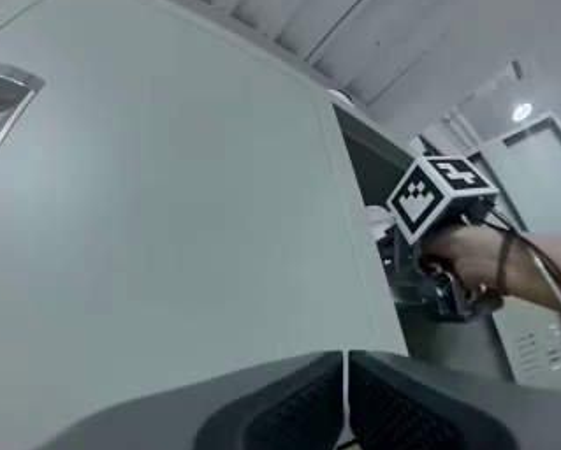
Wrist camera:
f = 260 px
I want to know how far the spot at pixel <241, 109> is from the camera.
Approximately 0.189 m
Checking: how far is the spot at pixel <523, 36> from my camera right now?
Approximately 0.758 m
I need the actual distance from the spot at pixel <509, 81> to the spot at pixel <458, 4>, not the on-screen one.
Approximately 3.768 m
Please report the distance between the lens and the spot at pixel <458, 4>.
Approximately 0.909 m
camera to the spot at pixel <509, 81> distance pls
Approximately 3.024 m
